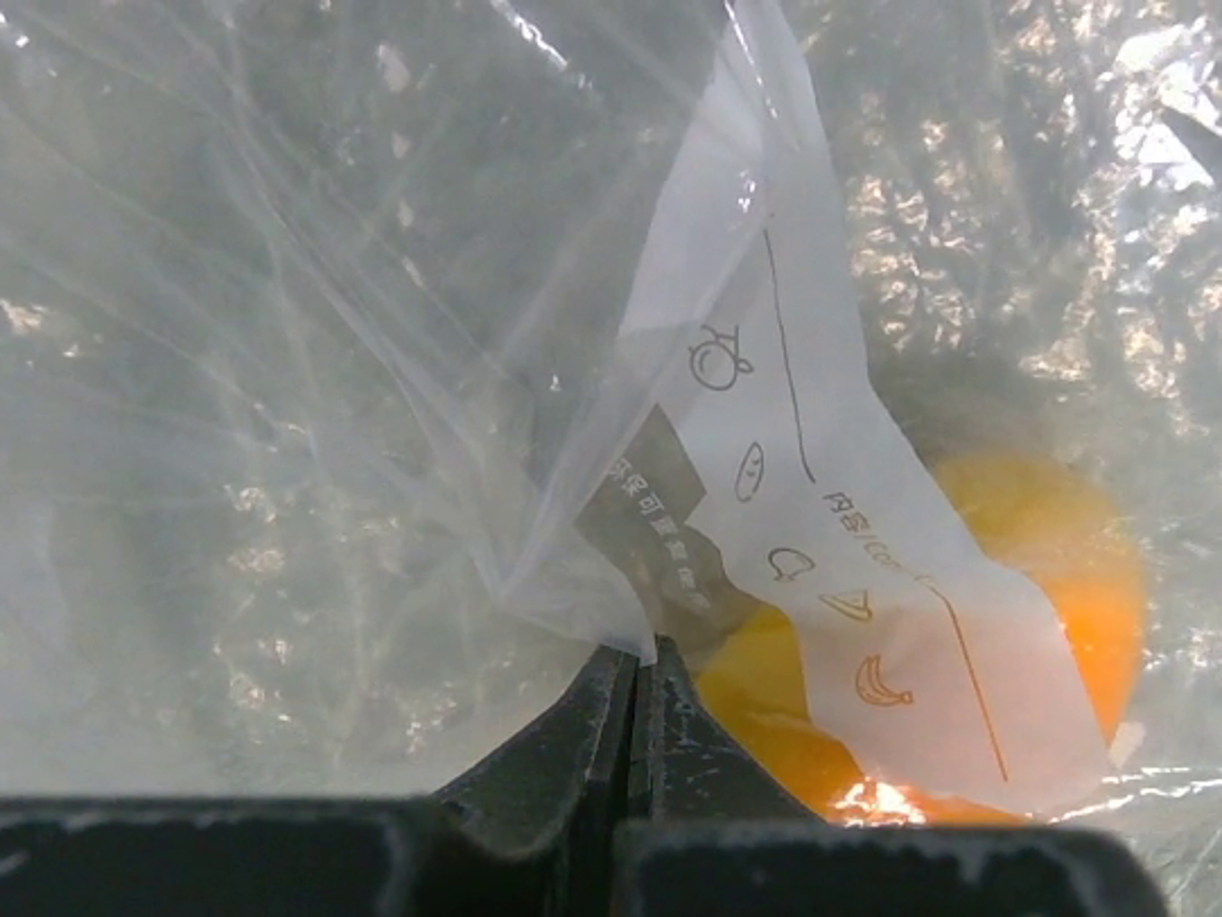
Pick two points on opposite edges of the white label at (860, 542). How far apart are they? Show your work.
Real size ≈ 12.4 cm
Edge pixels: (681, 149), (978, 800)
Apparent size = √((978 - 681)² + (800 - 149)²) = 716 px
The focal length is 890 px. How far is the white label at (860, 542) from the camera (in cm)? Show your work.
Distance = focal length · real size / apparent size = 890 · 12.4 / 716 = 15.4 cm
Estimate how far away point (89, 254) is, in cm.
13.7
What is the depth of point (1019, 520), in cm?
17.9
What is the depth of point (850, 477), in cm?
15.9
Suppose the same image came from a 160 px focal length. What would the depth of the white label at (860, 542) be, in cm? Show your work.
Distance = focal length · real size / apparent size = 160 · 12.4 / 716 = 2.8 cm
